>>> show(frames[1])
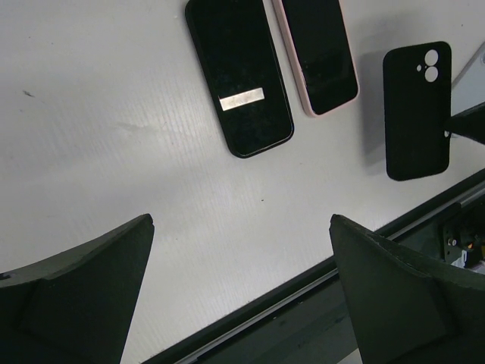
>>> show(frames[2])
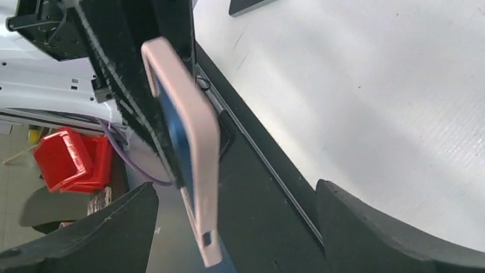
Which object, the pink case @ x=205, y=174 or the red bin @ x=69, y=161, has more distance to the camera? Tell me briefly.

The red bin, by depth.

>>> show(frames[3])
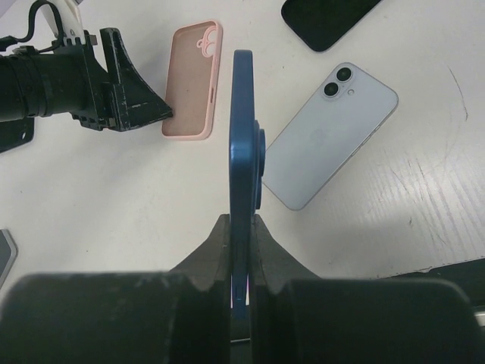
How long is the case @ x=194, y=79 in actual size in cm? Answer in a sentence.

It measures roughly 15.6 cm.

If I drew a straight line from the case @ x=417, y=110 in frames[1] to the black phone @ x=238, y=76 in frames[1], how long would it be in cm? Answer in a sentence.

It comes to 21.0 cm.

